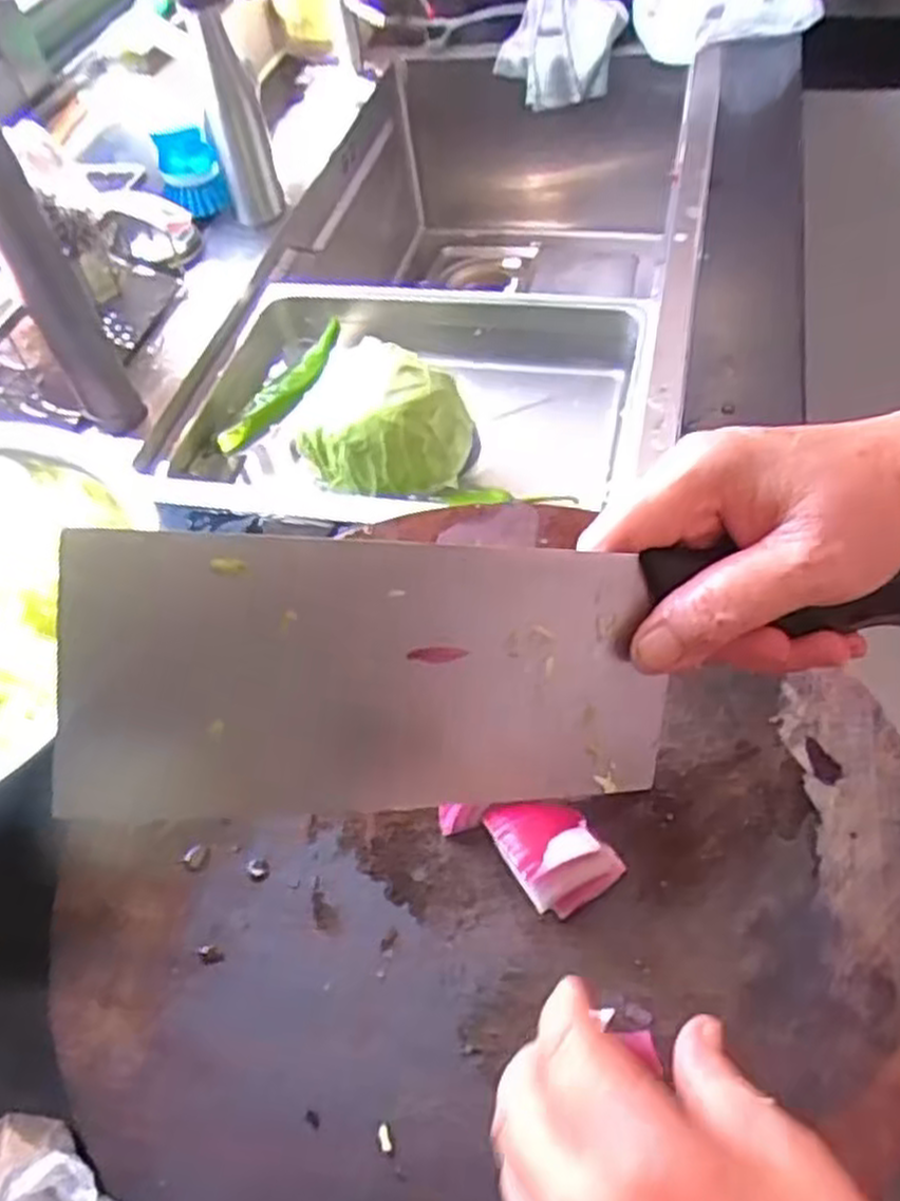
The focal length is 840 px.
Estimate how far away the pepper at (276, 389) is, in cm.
69.9
